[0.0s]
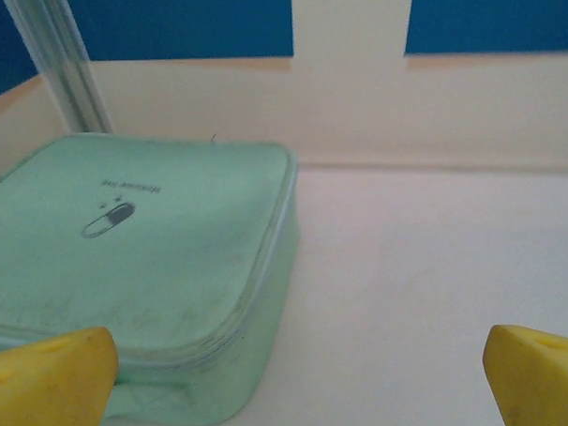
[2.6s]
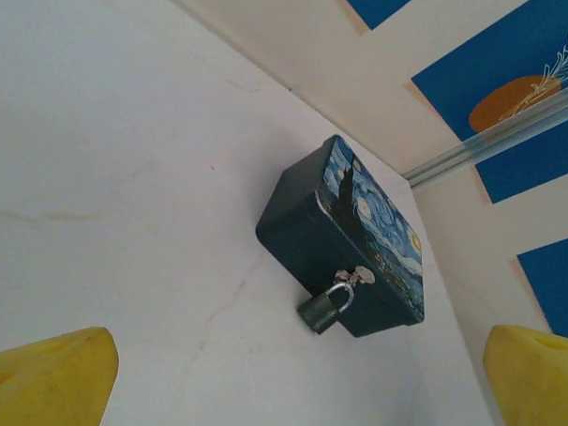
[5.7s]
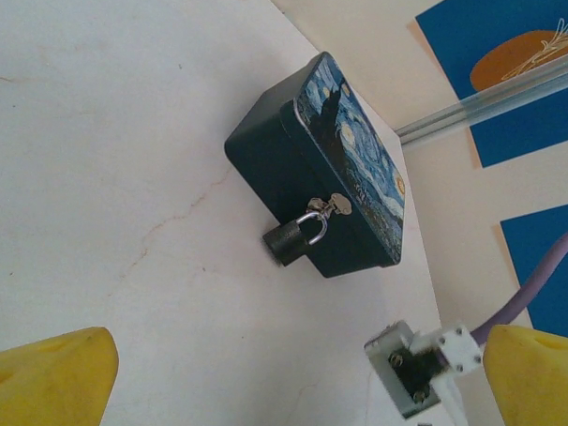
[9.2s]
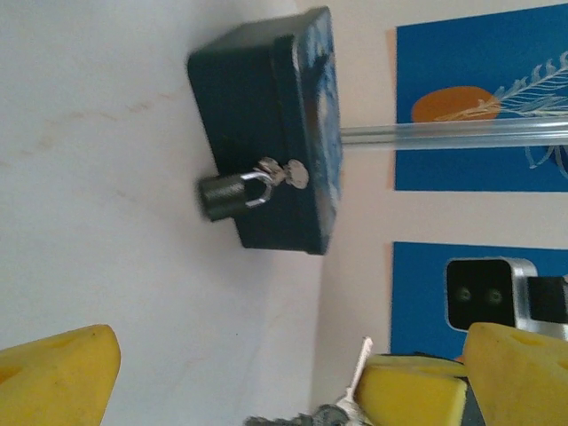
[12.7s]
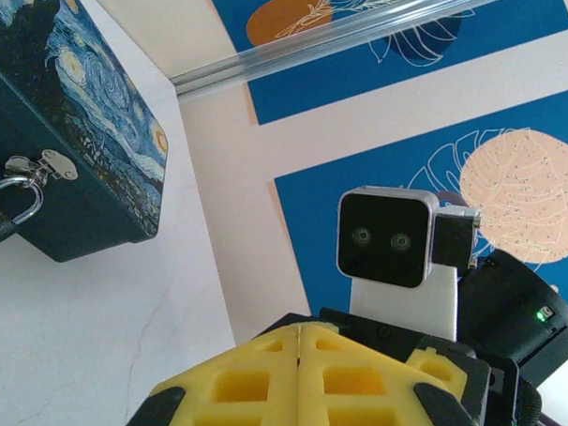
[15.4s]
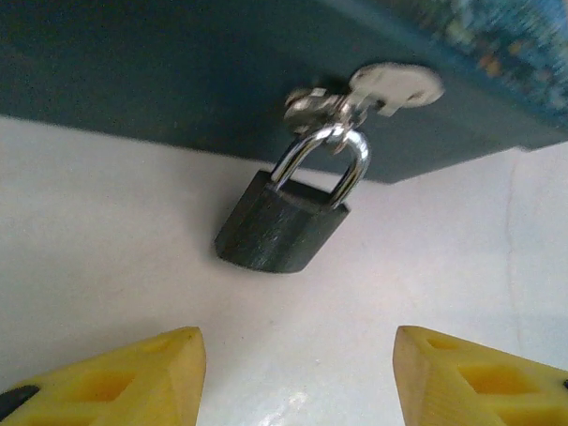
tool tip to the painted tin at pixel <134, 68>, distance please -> Roughly 2.9 inches
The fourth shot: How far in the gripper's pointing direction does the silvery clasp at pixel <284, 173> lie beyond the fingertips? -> Roughly 6.6 inches
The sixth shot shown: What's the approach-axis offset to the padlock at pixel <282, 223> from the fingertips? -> Roughly 0.8 inches
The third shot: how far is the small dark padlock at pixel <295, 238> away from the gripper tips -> Roughly 8.1 inches
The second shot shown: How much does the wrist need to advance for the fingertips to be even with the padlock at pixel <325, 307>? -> Roughly 7.3 inches
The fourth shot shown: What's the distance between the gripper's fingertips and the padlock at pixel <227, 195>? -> Roughly 6.3 inches
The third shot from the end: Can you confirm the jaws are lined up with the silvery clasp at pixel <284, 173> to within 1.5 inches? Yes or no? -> Yes
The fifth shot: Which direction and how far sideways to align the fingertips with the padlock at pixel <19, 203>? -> 6.4 inches left
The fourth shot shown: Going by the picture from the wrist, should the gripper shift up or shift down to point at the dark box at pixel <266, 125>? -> Up
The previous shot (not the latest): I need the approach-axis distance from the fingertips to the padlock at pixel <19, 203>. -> Roughly 4.8 inches
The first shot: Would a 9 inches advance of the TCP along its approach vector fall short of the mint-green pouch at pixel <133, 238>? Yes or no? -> No
